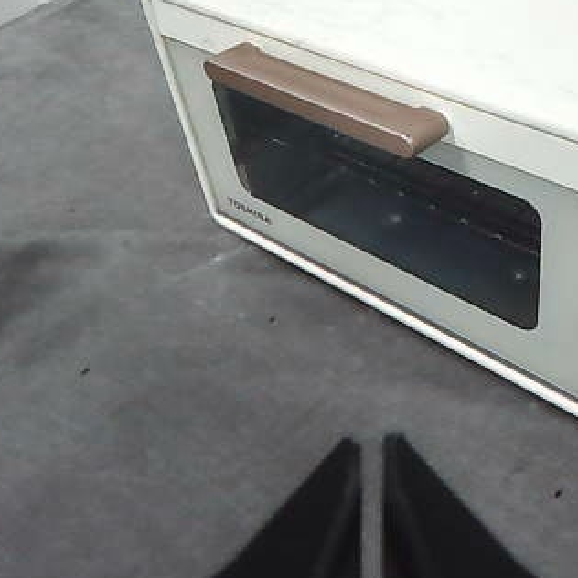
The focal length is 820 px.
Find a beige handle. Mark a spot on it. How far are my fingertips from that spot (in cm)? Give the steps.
Where the fingertips would meet: at (374, 464), depth ≈ 12.3 cm
Beige handle: at (326, 99), depth ≈ 38.2 cm
Ahead = object depth - fingertip depth = 38.2 - 12.3 = 25.9 cm
Right of the fingertips ≈ -2.0 cm
Down from the fingertips ≈ -10.7 cm
Total distance = √(ahead² + right² + down²) = √(25.9² + (-2.0)² + (-10.7)²) = 28.1 cm
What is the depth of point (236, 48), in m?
0.426
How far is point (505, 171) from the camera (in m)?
0.361
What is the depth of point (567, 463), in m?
0.445
